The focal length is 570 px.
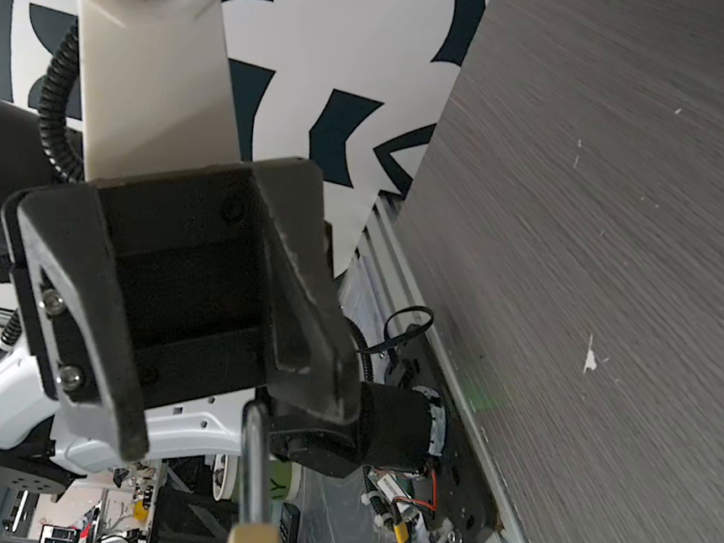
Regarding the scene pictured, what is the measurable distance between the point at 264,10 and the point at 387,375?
0.361 meters

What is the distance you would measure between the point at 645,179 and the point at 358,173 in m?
0.396

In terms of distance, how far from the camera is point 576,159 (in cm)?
39.6

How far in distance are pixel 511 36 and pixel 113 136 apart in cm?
41.3

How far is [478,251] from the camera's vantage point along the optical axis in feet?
1.572

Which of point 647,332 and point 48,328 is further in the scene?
point 647,332

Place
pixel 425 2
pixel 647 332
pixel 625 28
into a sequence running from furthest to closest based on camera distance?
1. pixel 425 2
2. pixel 625 28
3. pixel 647 332

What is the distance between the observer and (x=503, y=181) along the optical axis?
1.540ft

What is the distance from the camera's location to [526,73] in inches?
18.55

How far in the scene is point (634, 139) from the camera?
356 millimetres

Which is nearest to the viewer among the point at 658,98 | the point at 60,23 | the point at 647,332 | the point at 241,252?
the point at 241,252

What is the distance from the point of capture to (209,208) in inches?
6.44

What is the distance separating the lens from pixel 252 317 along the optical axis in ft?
0.598

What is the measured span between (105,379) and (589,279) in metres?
0.305

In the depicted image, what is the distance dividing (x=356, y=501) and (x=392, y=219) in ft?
0.969

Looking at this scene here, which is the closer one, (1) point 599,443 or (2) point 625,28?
(1) point 599,443

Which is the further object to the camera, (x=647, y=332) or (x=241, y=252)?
(x=647, y=332)

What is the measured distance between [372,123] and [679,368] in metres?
0.447

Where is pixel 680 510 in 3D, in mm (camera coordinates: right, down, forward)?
(139, 102, 277)

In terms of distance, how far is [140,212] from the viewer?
0.155m

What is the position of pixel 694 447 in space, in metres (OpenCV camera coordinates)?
(0.144, 0.075, 0.279)

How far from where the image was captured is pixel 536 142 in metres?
0.440

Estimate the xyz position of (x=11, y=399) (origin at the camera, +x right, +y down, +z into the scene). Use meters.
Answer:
(-0.259, 0.088, 0.371)
